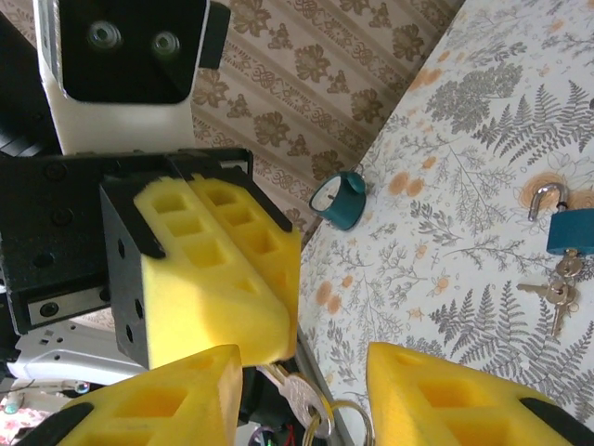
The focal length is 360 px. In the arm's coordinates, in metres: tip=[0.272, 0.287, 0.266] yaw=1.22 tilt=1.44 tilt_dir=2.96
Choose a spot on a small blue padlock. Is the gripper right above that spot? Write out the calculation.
Small blue padlock: pixel (572, 227)
Where the gripper would land: (304, 360)
Offset right in the picture ≈ 0.060 m
Offset up in the picture ≈ 0.171 m
Picture right, in the arm's axes = (cos(yaw), sin(yaw)) = (cos(1.22), sin(1.22)) = (0.344, 0.939)
Picture up, in the arm's axes = (-sin(yaw), cos(yaw)) = (-0.939, 0.344)
Move = offset right * picture right + offset up * picture up = 0.060 * (0.344, 0.939) + 0.171 * (-0.939, 0.344) = (-0.140, 0.115) m
Target = tip + move = (0.272, 0.287) + (-0.140, 0.115) = (0.132, 0.402) m
Distance to move = sqrt((-0.140)^2 + 0.115^2) = 0.181 m
Lined up (within 0.02 m)? 0.181 >= 0.02, so no
